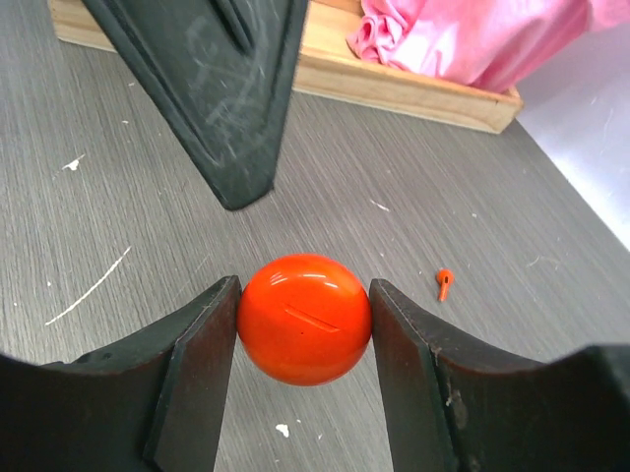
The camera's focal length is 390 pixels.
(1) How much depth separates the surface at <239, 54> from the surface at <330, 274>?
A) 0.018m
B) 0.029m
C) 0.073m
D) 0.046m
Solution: D
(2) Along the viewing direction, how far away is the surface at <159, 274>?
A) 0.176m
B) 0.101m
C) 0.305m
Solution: C
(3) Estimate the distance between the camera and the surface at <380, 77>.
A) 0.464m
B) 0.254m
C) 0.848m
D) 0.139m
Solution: A
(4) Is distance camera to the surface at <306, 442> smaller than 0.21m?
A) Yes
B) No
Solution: B
